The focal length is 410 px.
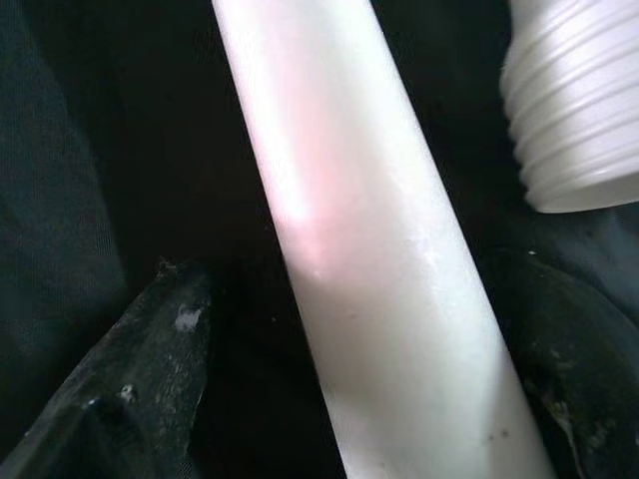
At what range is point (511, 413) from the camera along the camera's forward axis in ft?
0.220

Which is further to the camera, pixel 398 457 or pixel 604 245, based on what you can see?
pixel 604 245

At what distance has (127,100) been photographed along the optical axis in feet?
0.359

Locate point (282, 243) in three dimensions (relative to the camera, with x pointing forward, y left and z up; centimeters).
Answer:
(8.0, 0.7, -0.2)

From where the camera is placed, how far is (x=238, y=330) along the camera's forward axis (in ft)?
0.291

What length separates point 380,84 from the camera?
3.10 inches

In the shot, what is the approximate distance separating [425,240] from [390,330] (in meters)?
0.017

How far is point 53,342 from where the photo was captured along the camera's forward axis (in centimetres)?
9.6

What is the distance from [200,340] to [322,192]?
36 mm

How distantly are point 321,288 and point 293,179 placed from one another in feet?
0.071

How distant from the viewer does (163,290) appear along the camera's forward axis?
0.242 ft

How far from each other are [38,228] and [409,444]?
3.99 inches

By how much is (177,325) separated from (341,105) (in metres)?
0.050

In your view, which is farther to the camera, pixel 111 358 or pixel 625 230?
pixel 625 230

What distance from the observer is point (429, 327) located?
0.221 ft

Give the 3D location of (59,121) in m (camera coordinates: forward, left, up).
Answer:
(0.111, 0.072, 0.031)

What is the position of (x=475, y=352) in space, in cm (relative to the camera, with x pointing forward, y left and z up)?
(6.8, -2.7, -2.0)

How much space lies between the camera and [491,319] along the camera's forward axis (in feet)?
0.241

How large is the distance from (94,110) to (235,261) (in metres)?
0.062

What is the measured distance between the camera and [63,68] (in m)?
0.113

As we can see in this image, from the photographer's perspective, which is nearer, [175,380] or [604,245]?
[175,380]
